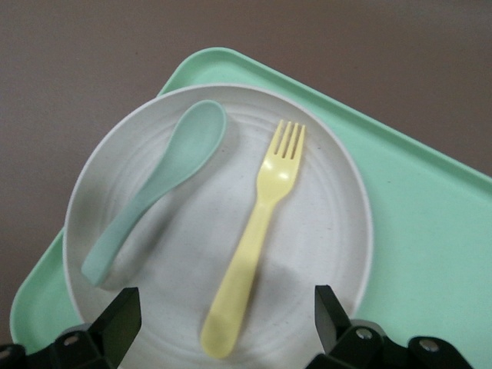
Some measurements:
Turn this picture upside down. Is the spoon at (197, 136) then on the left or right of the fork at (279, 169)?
right
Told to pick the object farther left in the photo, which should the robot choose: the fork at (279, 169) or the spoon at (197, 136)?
the spoon
